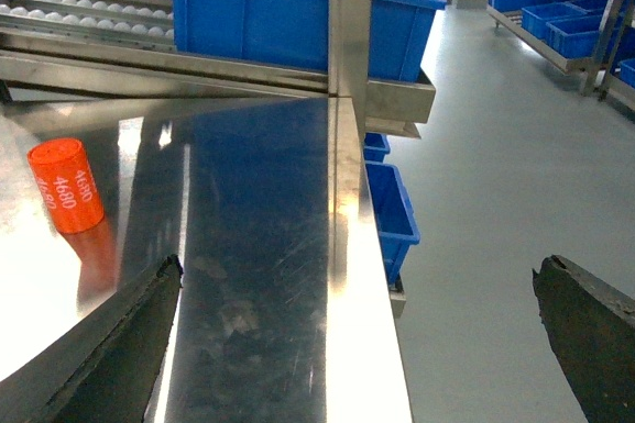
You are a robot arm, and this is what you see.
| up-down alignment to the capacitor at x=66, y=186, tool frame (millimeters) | 145 down |
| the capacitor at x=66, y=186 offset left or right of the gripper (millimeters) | 243 to the left |
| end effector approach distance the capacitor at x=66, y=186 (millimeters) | 262 |
